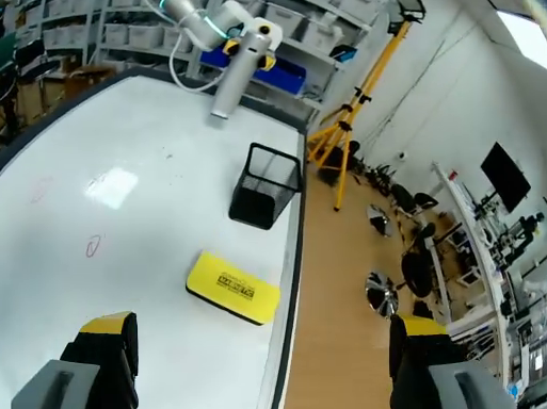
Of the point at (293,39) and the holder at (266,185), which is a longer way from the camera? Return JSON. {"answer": "point at (293,39)"}
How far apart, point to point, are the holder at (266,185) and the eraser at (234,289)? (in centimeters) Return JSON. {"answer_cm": 13.4}
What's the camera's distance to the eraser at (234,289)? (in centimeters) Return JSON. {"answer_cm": 24.3}
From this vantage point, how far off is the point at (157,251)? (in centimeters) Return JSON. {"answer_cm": 25.7}
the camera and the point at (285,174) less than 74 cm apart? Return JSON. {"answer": true}
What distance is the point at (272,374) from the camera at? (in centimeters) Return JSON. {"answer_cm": 21.3}
